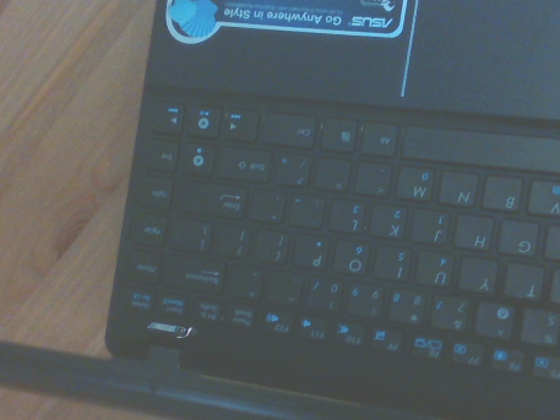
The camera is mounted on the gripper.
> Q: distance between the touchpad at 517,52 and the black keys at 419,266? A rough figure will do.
4 in
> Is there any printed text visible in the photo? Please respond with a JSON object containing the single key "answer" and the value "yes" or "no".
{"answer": "yes"}
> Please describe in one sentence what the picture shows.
The picture shows part of an open black laptop, seen upside down, resting on a wooden surface.
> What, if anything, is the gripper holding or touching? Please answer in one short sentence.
No gripper is visible in the photo, and nothing is seen being held.
